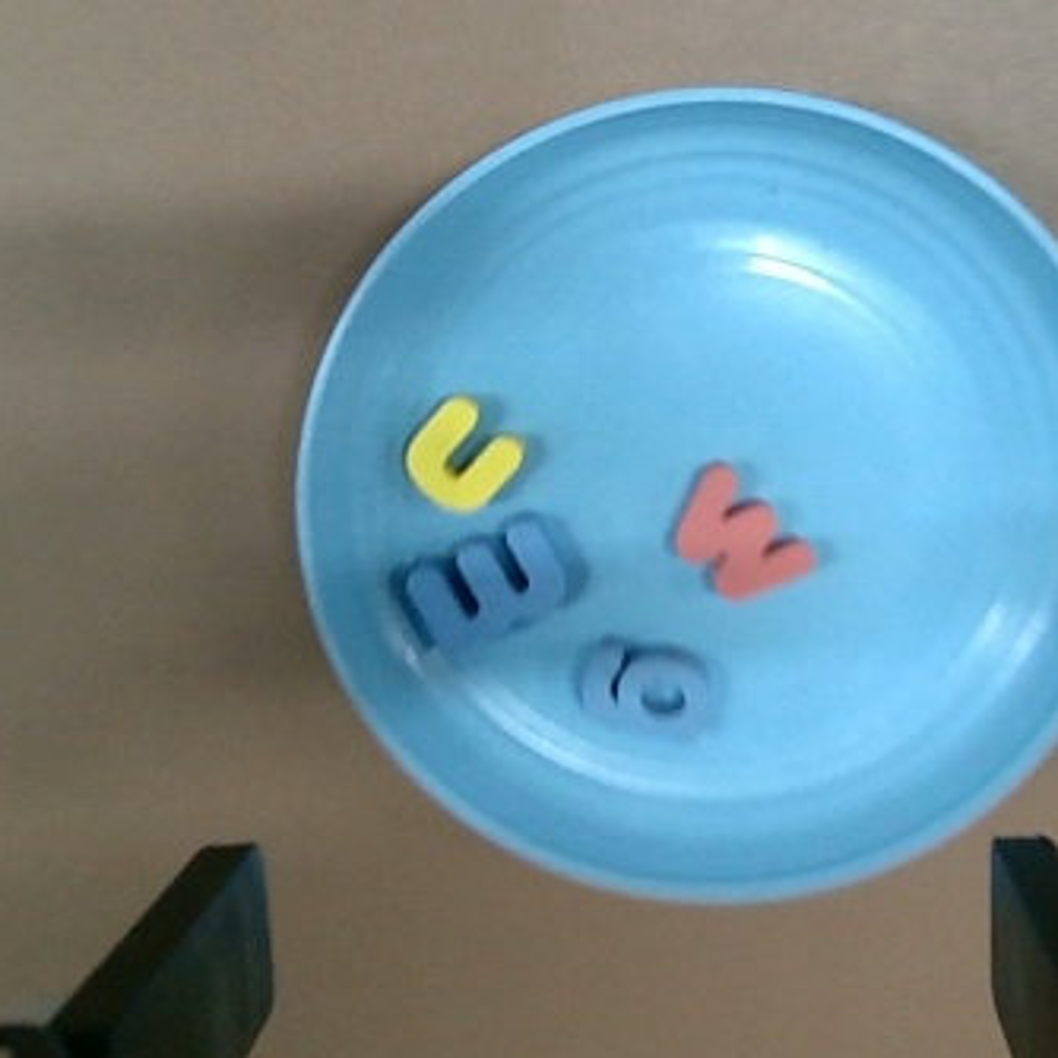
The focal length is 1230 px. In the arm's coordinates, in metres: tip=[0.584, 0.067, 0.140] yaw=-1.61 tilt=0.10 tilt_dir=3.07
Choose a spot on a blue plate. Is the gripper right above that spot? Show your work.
Blue plate: pixel (961, 312)
Spot straight below the gripper: (664, 530)
Offset right in the image ≈ 0.071 m
Offset up in the image ≈ 0.054 m
Image right, in the arm's axes = (cos(yaw), sin(yaw)) = (cos(-1.61), sin(-1.61)) = (-0.039, -0.999)
Image up, in the arm's axes = (-sin(yaw), cos(yaw)) = (0.999, -0.039)
Move = offset right * image right + offset up * image up = 0.071 * (-0.039, -0.999) + 0.054 * (0.999, -0.039) = (0.051, -0.073) m
Goal = tip + move = (0.584, 0.067) + (0.051, -0.073) = (0.635, -0.006) m
Distance to move = sqrt(0.051^2 + (-0.073)^2) = 0.089 m
Lined up (within 0.02 m)? 0.089 >= 0.02, so no
